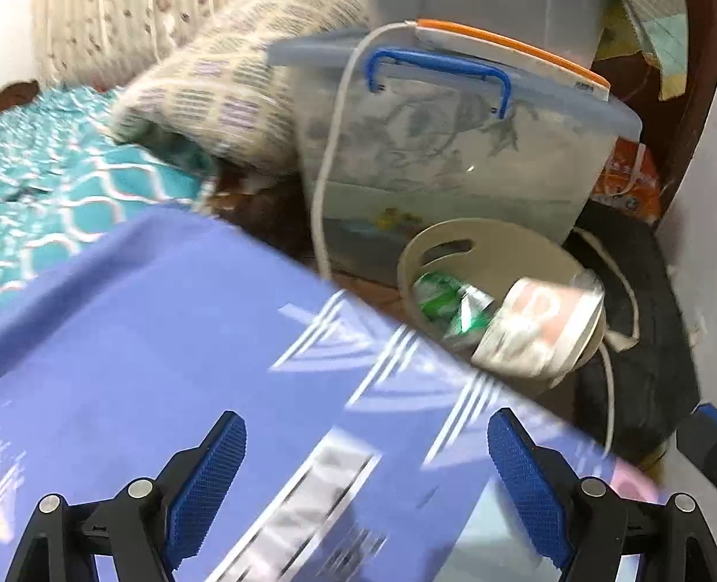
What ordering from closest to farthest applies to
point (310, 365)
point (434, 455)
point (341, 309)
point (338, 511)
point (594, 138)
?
point (338, 511) → point (434, 455) → point (310, 365) → point (341, 309) → point (594, 138)

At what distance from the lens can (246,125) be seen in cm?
45.0

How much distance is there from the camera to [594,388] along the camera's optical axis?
0.49 metres

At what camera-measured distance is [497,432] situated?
0.10 meters

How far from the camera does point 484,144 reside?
1.211 ft

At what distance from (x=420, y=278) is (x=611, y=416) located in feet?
1.38

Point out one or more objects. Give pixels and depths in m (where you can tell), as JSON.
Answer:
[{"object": "purple cloth", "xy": [117, 353], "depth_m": 0.252}, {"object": "white cable", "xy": [326, 167]}, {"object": "beige round trash bin", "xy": [440, 243], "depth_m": 0.400}, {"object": "patterned pillow", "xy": [228, 98], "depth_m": 0.437}, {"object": "pink paper cup", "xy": [547, 307], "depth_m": 0.290}, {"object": "blue handle", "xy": [441, 62], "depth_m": 0.293}]

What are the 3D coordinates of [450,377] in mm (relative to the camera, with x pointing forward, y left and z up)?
(225, -61, -57)

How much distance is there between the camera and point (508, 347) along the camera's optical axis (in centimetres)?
26.6

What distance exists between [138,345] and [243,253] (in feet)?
0.45

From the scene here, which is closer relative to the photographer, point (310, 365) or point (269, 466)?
point (269, 466)

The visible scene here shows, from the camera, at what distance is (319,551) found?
15.0 centimetres

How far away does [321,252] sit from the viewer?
1.345 ft

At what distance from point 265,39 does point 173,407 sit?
0.55 metres

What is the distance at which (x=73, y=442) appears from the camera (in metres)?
0.19

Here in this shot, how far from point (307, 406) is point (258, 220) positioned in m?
0.35

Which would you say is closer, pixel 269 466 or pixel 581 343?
pixel 269 466

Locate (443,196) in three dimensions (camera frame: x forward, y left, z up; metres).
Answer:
(0.438, -0.107, 0.123)
